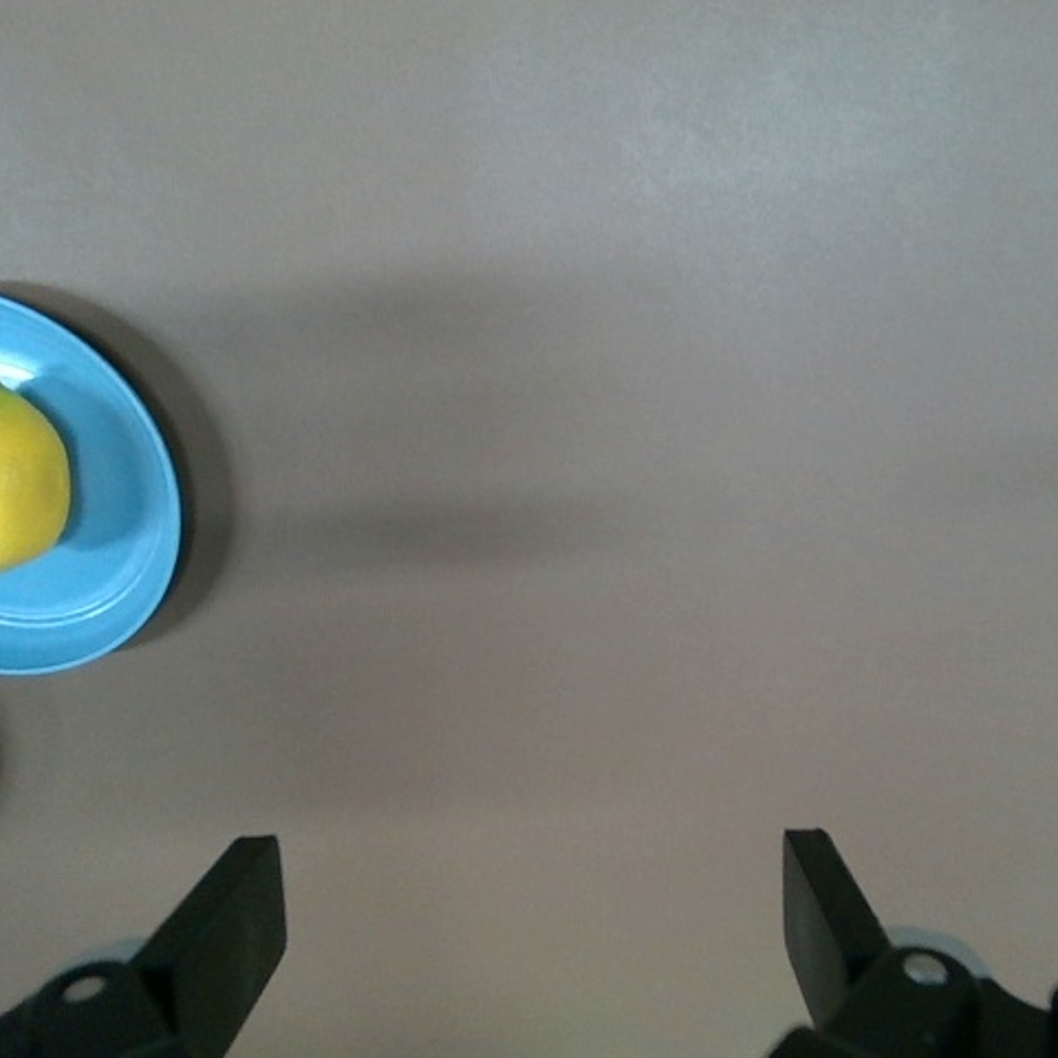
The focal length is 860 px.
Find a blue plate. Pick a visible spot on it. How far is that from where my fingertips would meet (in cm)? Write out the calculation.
Where the fingertips would meet: pixel (535, 843), depth ≈ 16.4 cm
Blue plate: pixel (49, 616), depth ≈ 44.7 cm
Forward = object depth - fingertip depth = 44.7 - 16.4 = 28.3 cm
Right of the fingertips ≈ -27.5 cm
Down from the fingertips ≈ -1.6 cm
Straight-line distance = √(forward² + right² + down²) = √(28.3² + (-27.5)² + (-1.6)²) = 39.5 cm
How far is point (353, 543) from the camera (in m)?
0.448
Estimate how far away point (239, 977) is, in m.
0.130
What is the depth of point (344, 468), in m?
0.434
